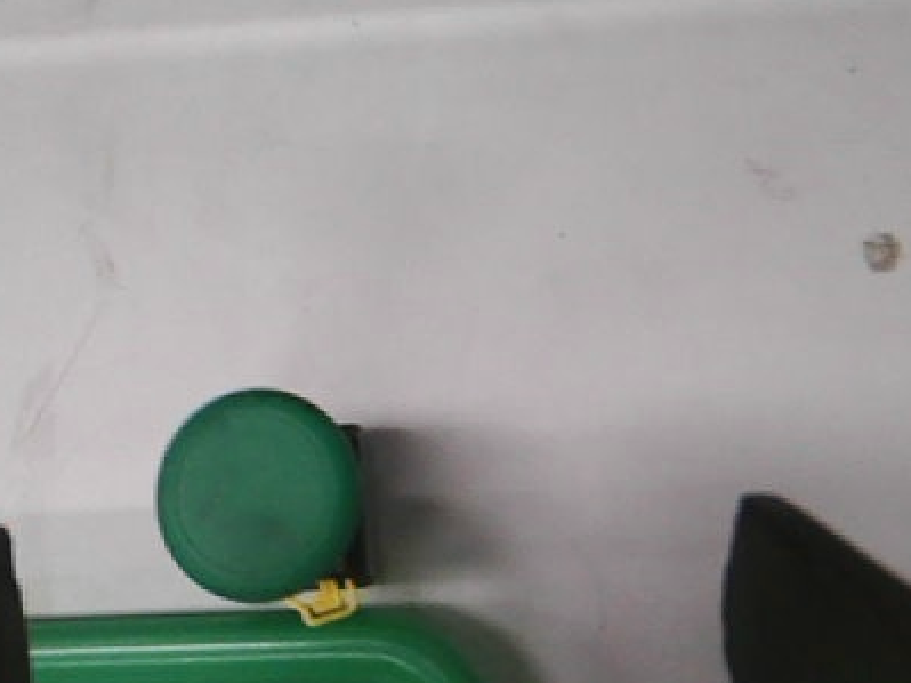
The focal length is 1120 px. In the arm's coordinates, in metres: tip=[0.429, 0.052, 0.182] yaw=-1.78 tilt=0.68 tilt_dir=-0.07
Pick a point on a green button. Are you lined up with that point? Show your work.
Green button: at (261, 473)
Where the gripper would land if lowered vertically: (468, 631)
Gap right in the picture: about -0.032 m
Gap up in the picture: about 0.027 m
Picture right, in the arm's axes = (cos(yaw), sin(yaw)) = (cos(-1.78), sin(-1.78)) = (-0.208, -0.978)
Picture up, in the arm's axes = (-sin(yaw), cos(yaw)) = (0.978, -0.208)
Move = gap right * picture right + gap up * picture up = -0.032 * (-0.208, -0.978) + 0.027 * (0.978, -0.208) = (0.033, 0.026) m
Goal = tip + move = (0.429, 0.052) + (0.033, 0.026) = (0.462, 0.078) m
Distance to move = sqrt(0.033^2 + 0.026^2) = 0.042 m
Lined up (within 0.02 m)? 0.042 >= 0.02, so no
